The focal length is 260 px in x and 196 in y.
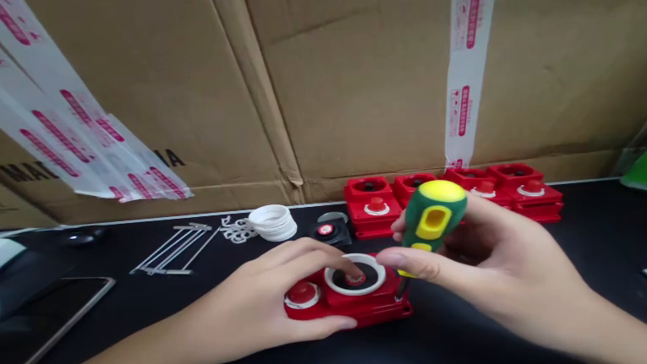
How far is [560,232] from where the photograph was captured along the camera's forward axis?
0.986 ft

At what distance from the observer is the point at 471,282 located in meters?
0.119

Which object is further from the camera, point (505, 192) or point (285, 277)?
point (505, 192)

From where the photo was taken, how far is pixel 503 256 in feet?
0.399

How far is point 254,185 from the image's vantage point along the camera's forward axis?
1.451ft

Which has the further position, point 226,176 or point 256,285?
point 226,176

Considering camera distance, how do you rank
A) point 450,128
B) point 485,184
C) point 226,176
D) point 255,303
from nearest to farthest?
1. point 255,303
2. point 485,184
3. point 450,128
4. point 226,176

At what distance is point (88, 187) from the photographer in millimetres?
429

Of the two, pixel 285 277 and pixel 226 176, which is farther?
pixel 226 176

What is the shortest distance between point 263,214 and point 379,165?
199mm

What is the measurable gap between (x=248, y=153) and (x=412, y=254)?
329 millimetres

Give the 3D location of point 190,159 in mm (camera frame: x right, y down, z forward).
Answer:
(-182, -38, 411)

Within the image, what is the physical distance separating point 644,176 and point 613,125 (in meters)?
0.119

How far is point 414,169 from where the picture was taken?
41.9cm

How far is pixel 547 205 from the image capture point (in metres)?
0.324

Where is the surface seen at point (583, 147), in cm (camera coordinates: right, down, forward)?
(42.2, -7.8, 39.6)

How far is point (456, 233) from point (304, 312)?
0.155 m

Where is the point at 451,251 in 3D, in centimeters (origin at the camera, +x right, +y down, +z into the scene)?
(8.9, 6.3, 16.7)

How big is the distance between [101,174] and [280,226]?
0.268 metres

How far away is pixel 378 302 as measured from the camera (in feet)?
0.660

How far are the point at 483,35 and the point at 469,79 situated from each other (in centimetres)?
5.4

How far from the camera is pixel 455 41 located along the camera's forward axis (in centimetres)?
31.7

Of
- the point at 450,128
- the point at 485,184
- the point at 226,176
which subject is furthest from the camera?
the point at 226,176
